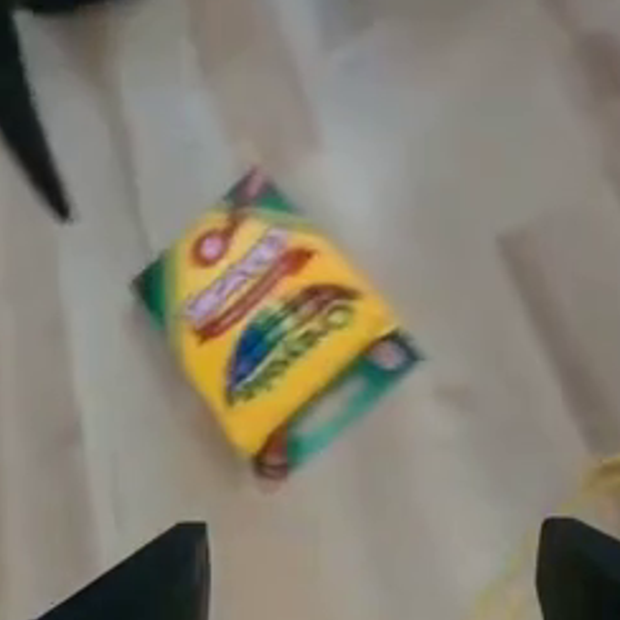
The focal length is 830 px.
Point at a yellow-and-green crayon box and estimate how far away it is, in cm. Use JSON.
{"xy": [293, 346], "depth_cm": 29.2}
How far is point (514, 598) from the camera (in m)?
0.239
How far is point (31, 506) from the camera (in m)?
0.333
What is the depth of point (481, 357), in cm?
27.1
